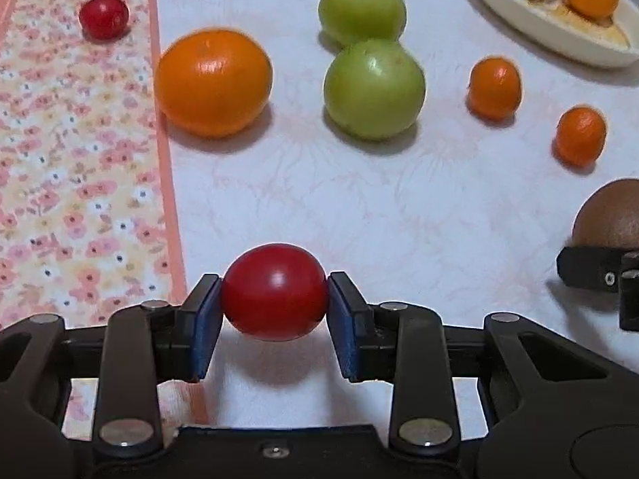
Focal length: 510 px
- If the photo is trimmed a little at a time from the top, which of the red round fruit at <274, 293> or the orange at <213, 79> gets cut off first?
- the orange
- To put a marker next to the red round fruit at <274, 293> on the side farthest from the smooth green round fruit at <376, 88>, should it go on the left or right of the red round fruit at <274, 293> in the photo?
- left
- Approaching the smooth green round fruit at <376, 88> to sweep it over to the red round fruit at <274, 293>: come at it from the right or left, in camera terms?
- right
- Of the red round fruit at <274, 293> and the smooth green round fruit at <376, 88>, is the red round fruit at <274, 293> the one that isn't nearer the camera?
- no
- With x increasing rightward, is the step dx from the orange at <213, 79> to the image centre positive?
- yes
